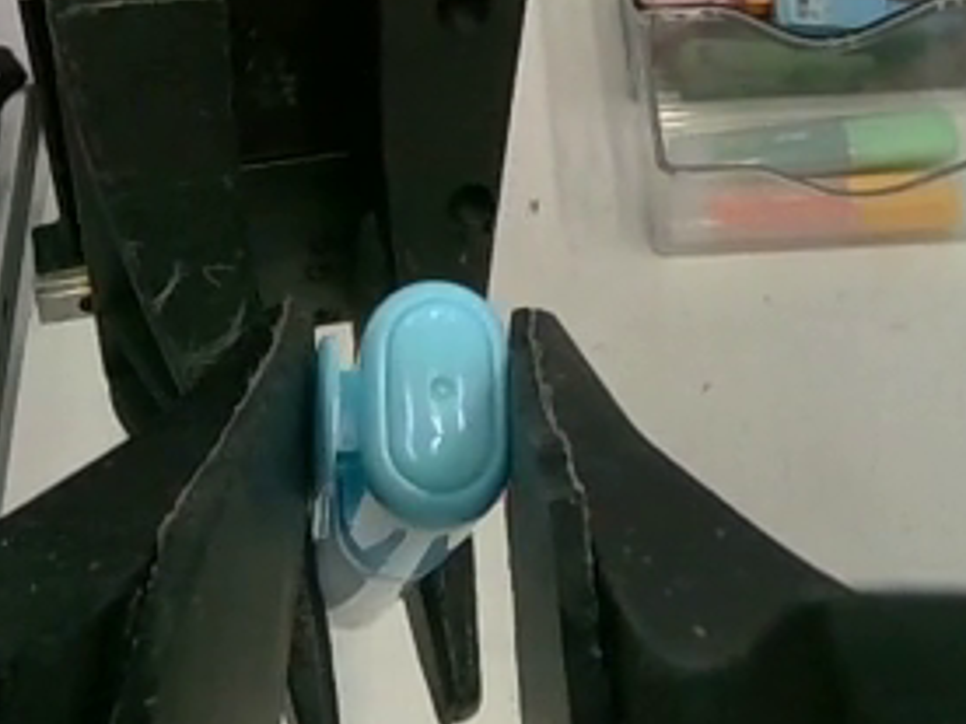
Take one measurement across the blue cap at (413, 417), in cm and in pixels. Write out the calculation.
Real span ~ 2.2 cm
Opposite edges: (413, 288), (413, 526)
Apparent span = 526 - 288 = 238 px
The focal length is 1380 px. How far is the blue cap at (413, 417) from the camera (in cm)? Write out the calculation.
Distance from the camera = focal length * real span / apparent span = 1380 * 2.2 / 238 = 12.8 cm
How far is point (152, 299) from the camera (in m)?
0.196
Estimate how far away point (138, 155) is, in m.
0.188
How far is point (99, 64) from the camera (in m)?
0.179
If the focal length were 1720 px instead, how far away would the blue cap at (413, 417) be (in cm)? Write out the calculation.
Distance from the camera = focal length * real span / apparent span = 1720 * 2.2 / 238 = 15.9 cm
